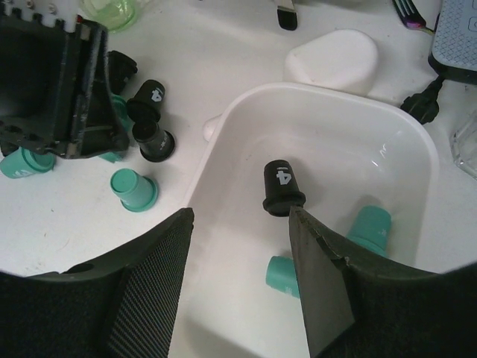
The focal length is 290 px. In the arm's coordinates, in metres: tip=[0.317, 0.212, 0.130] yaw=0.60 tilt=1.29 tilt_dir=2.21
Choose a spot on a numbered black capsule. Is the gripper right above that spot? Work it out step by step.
Numbered black capsule: pixel (284, 194)
Spot straight below the gripper: (255, 254)
Offset right in the image ~ 0.029 m
Offset up in the image ~ 0.042 m
Image right, in the arm's axes = (cos(yaw), sin(yaw)) = (cos(0.60), sin(0.60)) = (0.825, 0.565)
Image up, in the arm's axes = (-sin(yaw), cos(yaw)) = (-0.565, 0.825)
Move = offset right * image right + offset up * image up = 0.029 * (0.825, 0.565) + 0.042 * (-0.565, 0.825) = (0.000, 0.051) m
New position = tip + move = (0.317, 0.212) + (0.000, 0.051) = (0.317, 0.263) m
Distance to move = sqrt(0.000**2 + 0.051**2) = 0.051 m
Lined up (within 0.02 m)? 0.051 >= 0.02, so no
